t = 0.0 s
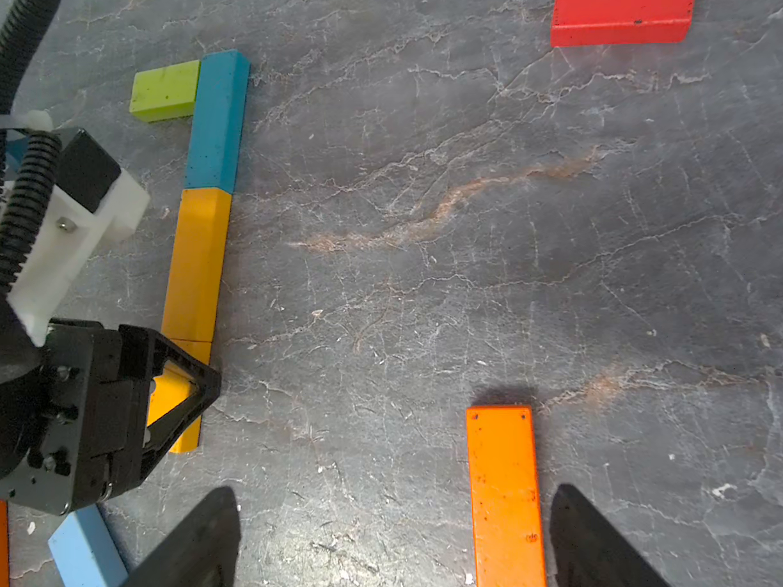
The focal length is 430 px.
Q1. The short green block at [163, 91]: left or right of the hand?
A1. left

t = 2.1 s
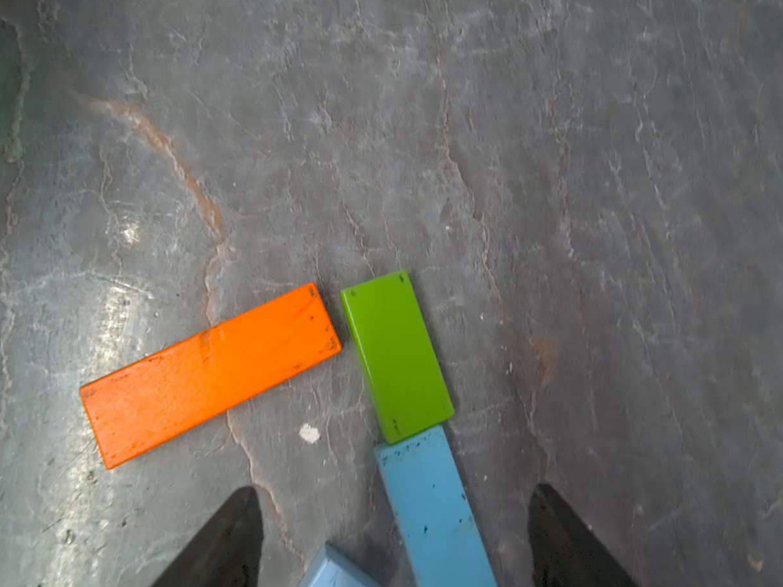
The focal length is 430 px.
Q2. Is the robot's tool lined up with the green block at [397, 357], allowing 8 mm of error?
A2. no

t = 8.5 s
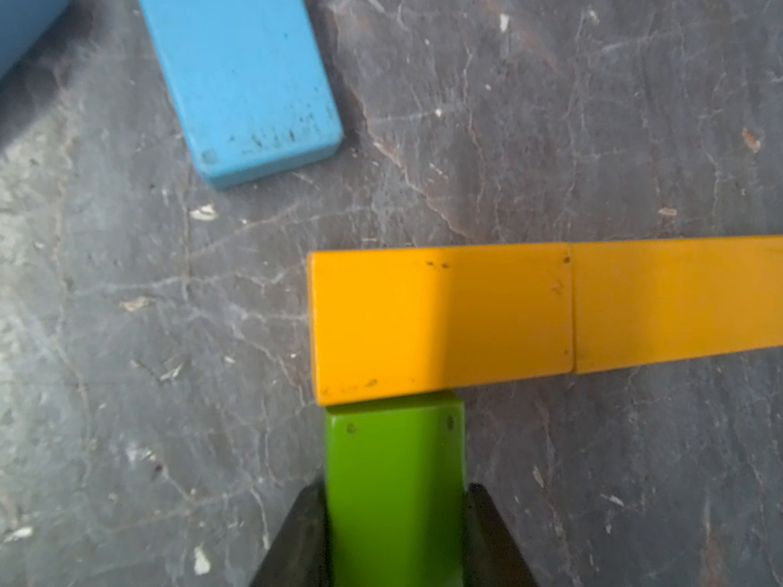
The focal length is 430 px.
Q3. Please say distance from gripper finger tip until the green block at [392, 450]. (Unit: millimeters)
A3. 21 mm

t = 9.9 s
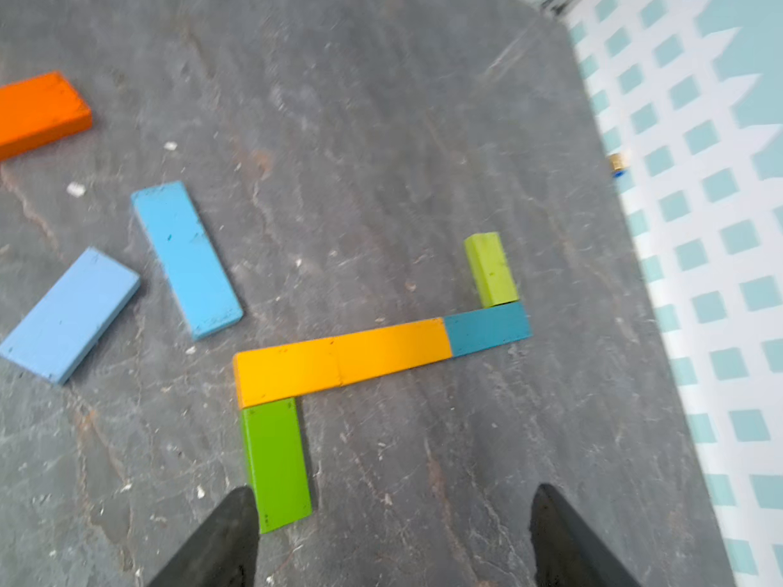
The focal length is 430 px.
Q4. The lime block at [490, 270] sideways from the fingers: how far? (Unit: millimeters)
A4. 80 mm right

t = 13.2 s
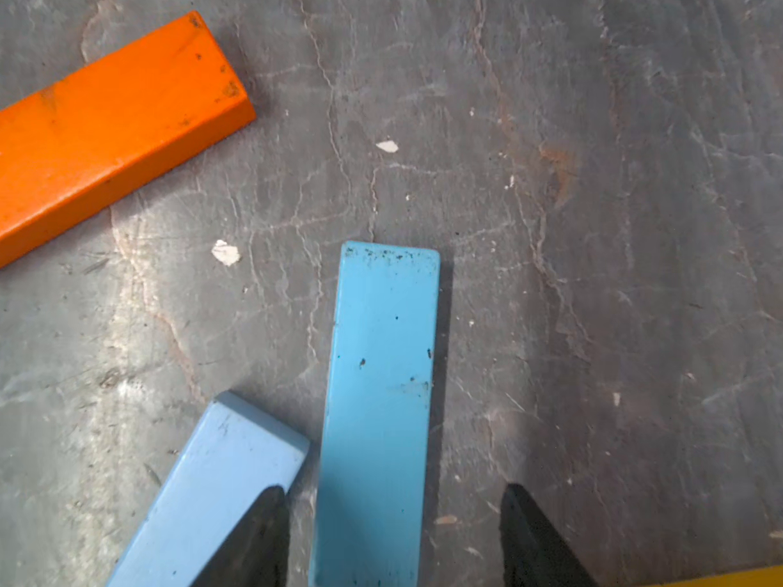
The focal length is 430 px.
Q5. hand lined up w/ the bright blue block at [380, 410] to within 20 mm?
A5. yes

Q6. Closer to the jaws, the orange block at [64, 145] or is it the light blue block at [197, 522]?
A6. the light blue block

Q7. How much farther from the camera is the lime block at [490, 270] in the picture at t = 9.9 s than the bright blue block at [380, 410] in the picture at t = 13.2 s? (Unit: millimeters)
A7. 255 mm

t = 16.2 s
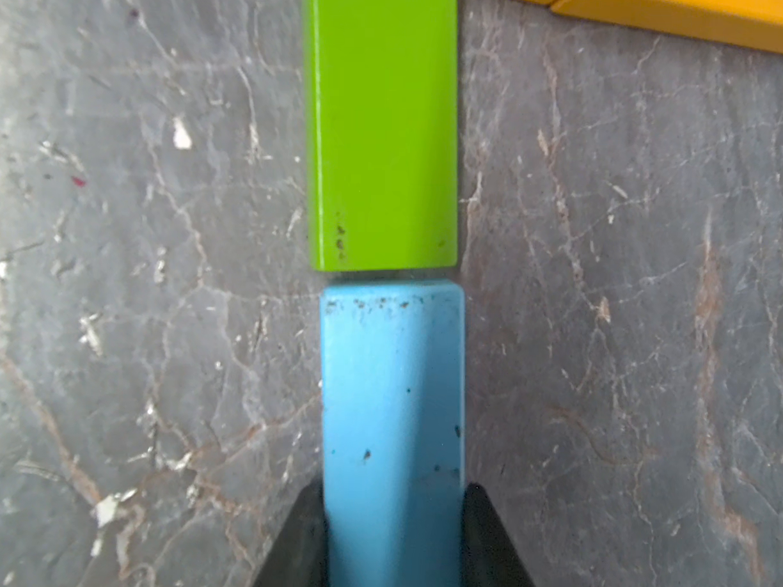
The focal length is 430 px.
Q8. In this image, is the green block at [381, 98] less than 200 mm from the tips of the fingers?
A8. yes

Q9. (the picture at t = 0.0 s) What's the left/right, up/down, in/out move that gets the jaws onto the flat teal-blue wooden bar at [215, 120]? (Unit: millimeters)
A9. 120 mm left, 48 mm up and 231 mm forward

